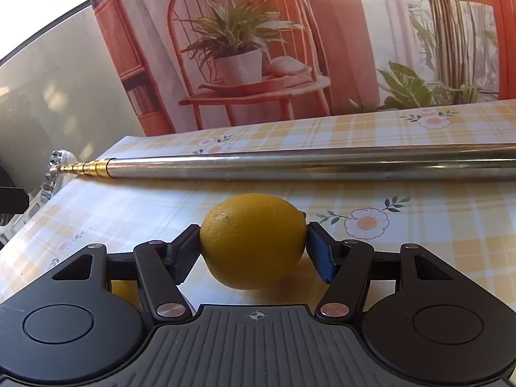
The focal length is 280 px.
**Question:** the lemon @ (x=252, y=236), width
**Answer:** 4.7 centimeters

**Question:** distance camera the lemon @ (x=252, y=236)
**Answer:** 11.5 centimeters

